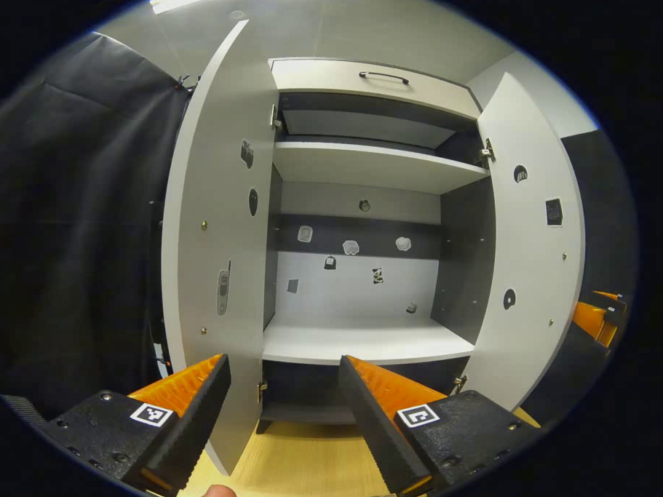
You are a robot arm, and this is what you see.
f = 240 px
Question: How far off is the spot at [110, 341] from the spot at [153, 407] (cm)? Reply in plain English.
Answer: My estimate is 69.7 cm.

Question: How far off is the spot at [388, 241] from the spot at [252, 293] (cm)? Reply in plain English.
Answer: My estimate is 46.1 cm.

Question: How far off is the spot at [127, 204] from the spot at [372, 130] (cm)? Reply in plain English.
Answer: My estimate is 75.2 cm.

